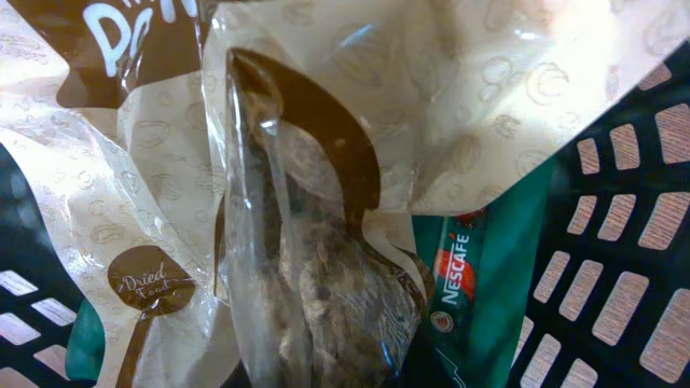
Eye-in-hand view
Question: I want to know how far point 664,345 is from the camera. In centimeters, please.
Answer: 9.8 centimeters

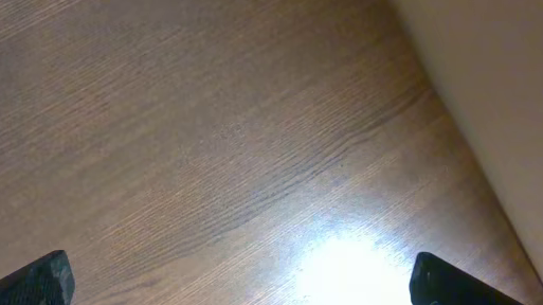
Question: I want to know how far point 243,261 is from the camera. In centimeters, please.
Answer: 35.6 centimeters

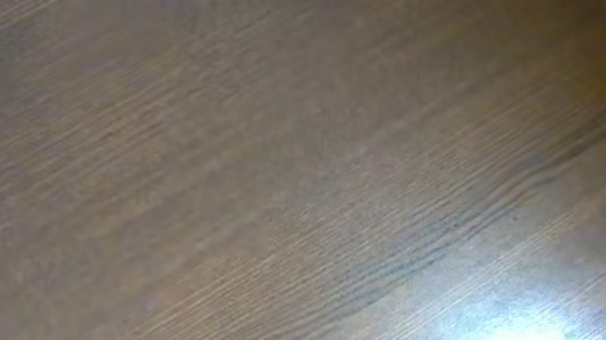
Question: I want to know how far point 145,194 is from the camera. In centimeters, please.
Answer: 34.7 centimeters

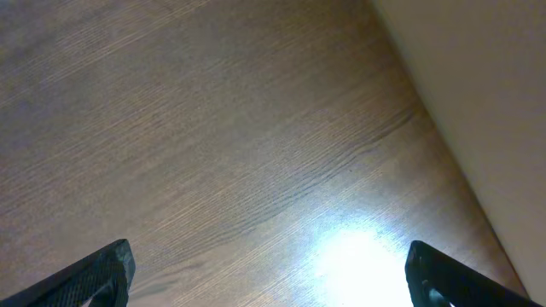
Question: I want to know how far point 113,269 is from the camera. In centimeters, please.
Answer: 8.3 centimeters

